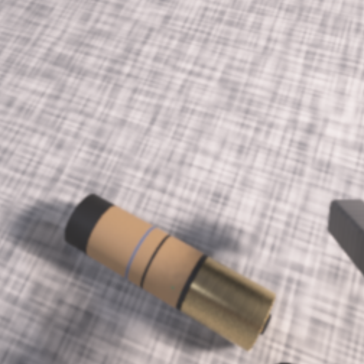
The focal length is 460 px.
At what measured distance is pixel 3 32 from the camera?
199mm

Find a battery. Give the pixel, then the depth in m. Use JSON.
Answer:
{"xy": [171, 270], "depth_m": 0.136}

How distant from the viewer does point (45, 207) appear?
16.4cm

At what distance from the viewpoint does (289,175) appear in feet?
0.551

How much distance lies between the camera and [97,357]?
14.4 centimetres
